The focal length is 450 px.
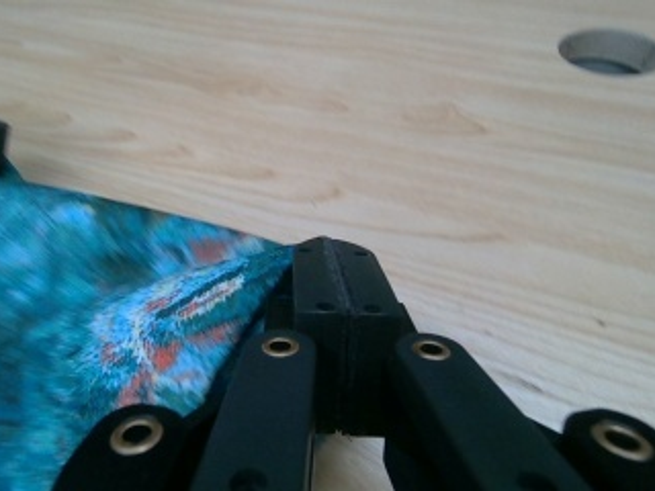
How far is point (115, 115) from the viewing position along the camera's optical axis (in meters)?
0.240

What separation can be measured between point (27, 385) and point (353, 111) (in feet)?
0.603

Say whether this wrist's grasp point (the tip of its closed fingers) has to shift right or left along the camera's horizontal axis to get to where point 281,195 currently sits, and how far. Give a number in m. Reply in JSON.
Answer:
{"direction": "left", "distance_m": 0.019}

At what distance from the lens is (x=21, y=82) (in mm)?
272

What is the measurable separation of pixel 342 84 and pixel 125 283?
167 mm

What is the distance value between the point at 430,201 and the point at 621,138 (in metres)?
0.092

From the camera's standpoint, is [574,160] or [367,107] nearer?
[574,160]

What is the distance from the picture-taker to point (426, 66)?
251 millimetres

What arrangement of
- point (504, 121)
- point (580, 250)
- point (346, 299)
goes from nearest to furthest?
point (346, 299)
point (580, 250)
point (504, 121)

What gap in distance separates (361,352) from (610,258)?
12.6 centimetres

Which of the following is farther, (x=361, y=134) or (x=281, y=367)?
(x=361, y=134)

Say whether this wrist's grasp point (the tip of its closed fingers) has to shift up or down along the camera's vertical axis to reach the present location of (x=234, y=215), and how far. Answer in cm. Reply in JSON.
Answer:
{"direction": "up", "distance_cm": 1.9}

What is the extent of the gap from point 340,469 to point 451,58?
0.222m

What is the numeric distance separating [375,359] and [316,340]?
0.036 ft

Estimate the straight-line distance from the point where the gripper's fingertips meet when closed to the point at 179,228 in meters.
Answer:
0.059

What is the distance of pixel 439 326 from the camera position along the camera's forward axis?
149 millimetres

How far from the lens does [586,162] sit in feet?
0.639

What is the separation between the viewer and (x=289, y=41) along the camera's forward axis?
0.916 ft

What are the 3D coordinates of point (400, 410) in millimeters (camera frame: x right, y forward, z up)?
(11, 70, -25)

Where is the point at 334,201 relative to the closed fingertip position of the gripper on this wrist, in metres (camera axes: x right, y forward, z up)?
(0.004, 0.075, 0.025)

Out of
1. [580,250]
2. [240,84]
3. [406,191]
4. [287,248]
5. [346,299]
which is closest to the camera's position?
[346,299]

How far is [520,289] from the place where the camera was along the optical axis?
157 mm

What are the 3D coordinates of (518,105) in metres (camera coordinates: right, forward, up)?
(0.092, 0.223, 0.068)

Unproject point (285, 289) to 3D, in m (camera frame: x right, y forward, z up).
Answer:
(-0.010, 0.109, -0.011)

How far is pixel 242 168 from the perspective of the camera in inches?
8.07

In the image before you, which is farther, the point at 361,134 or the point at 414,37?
the point at 414,37

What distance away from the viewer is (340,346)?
3.12 inches
